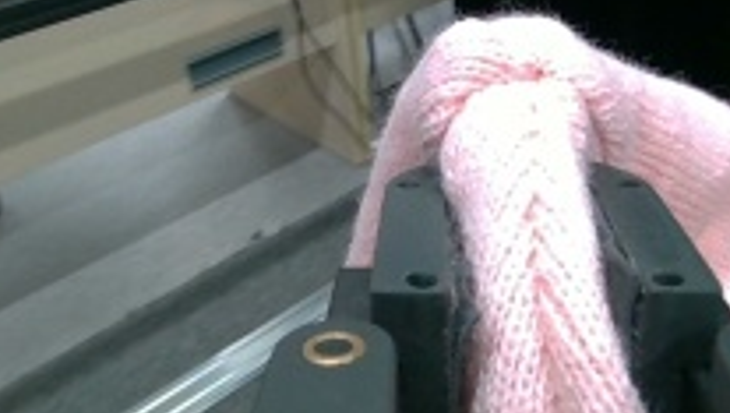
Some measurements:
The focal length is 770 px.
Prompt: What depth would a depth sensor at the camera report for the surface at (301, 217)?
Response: 167 centimetres.

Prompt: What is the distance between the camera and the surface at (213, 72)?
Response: 148 centimetres.

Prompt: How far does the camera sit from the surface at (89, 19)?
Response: 128 centimetres.

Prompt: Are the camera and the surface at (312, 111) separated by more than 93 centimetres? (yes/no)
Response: Yes.

